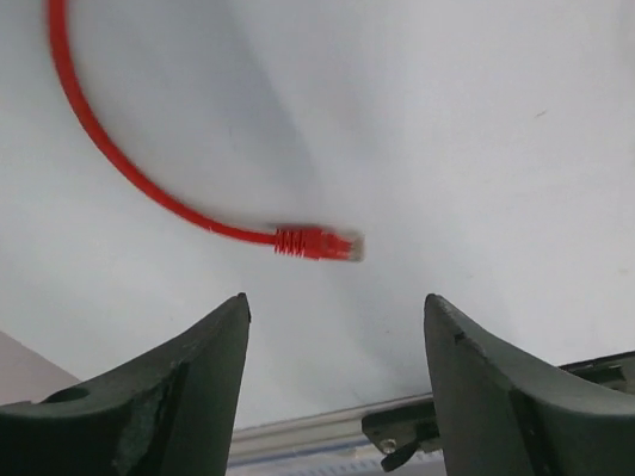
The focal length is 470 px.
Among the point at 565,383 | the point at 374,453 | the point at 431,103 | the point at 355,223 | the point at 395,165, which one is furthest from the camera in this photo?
the point at 374,453

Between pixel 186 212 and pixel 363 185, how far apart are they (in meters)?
0.081

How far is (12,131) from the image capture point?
0.186 meters

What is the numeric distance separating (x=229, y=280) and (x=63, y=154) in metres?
0.099

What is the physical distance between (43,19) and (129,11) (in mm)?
28

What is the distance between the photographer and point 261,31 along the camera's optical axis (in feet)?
0.513

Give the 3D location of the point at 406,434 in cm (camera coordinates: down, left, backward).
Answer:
(16.7, -7.5, -39.1)

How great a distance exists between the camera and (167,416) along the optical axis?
0.074 m

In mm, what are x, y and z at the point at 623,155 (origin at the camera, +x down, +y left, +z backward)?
(-35, -129, -191)

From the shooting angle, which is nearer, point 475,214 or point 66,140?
point 66,140

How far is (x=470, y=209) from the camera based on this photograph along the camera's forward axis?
0.213 m

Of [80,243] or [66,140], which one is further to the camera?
[80,243]

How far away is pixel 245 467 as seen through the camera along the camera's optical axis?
0.433m

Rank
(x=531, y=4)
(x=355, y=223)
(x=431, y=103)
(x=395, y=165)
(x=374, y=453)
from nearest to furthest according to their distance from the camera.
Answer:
(x=531, y=4) < (x=431, y=103) < (x=395, y=165) < (x=355, y=223) < (x=374, y=453)

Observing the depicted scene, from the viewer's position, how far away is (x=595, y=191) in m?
0.205

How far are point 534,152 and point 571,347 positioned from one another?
176 millimetres

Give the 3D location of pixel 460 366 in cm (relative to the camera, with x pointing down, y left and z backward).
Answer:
(2.7, -3.0, -9.6)

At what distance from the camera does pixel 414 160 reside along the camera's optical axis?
0.635ft

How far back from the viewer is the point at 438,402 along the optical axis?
118 millimetres

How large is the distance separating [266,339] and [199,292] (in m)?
0.058

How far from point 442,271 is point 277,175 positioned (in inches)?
4.11

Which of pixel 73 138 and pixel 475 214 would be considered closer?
pixel 73 138

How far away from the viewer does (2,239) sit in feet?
0.757
